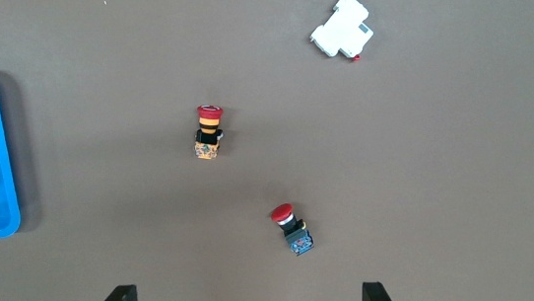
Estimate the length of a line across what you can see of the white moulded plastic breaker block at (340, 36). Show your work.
True size ≈ 7.9 cm
Edge pixels: (327, 54), (364, 8)
Size in pixels = √((364 - 327)² + (54 - 8)²) = 59 px
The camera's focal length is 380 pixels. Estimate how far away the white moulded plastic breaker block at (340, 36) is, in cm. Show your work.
Depth = focal length · true size / size in pixels = 380 · 7.9 / 59 = 50.9 cm
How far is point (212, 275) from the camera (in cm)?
64.9
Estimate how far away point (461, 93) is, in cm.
57.3
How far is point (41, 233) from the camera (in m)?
0.639
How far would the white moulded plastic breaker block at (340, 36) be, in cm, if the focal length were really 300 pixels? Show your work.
Depth = focal length · true size / size in pixels = 300 · 7.9 / 59 = 40.2 cm
